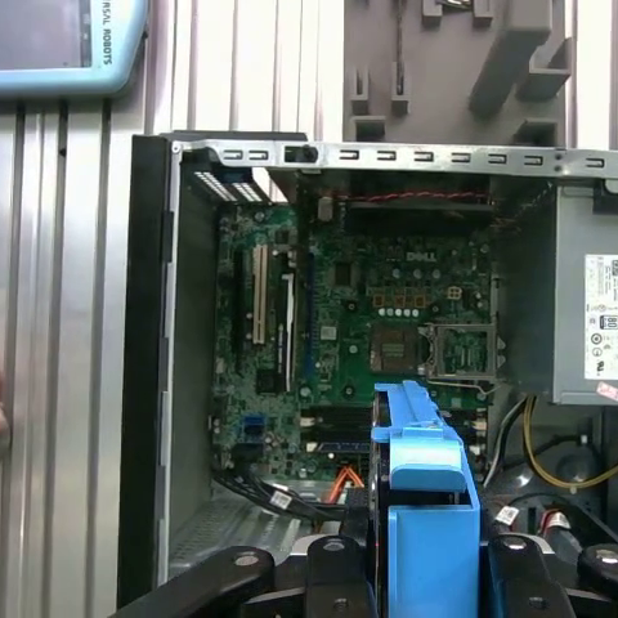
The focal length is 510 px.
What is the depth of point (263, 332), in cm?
43.8
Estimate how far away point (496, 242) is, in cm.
45.8
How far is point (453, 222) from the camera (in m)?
0.36
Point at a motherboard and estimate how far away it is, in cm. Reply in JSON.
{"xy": [331, 309], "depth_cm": 45.4}
